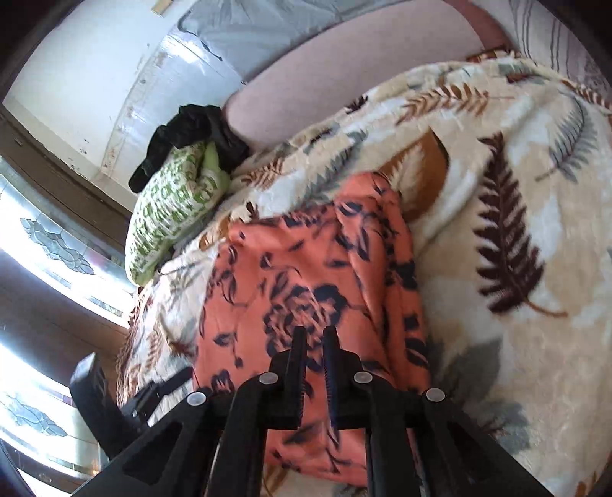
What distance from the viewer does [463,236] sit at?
0.17m

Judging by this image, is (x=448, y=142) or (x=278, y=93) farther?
(x=278, y=93)

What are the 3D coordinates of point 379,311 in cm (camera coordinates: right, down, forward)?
(4.5, 2.7, 15.0)

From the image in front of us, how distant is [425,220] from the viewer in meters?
0.20

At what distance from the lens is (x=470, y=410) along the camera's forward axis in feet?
0.36

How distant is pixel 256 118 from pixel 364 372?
1.838 ft

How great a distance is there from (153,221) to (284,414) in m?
0.65

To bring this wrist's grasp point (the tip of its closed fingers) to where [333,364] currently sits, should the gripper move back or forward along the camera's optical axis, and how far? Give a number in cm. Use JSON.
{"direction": "back", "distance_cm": 4.3}

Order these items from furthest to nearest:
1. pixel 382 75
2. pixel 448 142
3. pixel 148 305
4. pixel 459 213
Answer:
1. pixel 148 305
2. pixel 382 75
3. pixel 448 142
4. pixel 459 213

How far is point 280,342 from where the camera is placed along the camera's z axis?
17.8 centimetres

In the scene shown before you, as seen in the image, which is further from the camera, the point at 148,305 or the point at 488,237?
the point at 148,305

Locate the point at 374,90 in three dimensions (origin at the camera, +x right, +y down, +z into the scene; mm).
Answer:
(125, -350, 349)

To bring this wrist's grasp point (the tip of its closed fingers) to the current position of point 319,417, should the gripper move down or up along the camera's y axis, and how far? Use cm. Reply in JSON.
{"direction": "down", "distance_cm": 5.9}

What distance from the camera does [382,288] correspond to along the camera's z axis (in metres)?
0.16

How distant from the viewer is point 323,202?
315 millimetres

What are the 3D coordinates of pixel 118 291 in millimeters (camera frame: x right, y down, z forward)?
(-997, 112, 917)

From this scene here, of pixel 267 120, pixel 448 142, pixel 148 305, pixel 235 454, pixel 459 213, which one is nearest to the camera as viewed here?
pixel 235 454

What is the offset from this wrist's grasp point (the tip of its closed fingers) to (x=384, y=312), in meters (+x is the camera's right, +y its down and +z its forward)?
(0.050, -0.008, 0.024)

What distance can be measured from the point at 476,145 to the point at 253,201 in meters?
0.38

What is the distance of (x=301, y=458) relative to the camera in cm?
11.7

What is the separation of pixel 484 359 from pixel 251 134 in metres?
0.58

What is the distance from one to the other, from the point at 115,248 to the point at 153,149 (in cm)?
73.5

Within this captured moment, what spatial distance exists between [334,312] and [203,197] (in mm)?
468

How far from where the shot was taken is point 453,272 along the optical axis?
16.6 cm

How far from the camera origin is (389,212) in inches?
7.58

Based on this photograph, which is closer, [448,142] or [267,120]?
[448,142]

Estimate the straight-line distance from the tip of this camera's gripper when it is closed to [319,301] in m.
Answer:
0.04
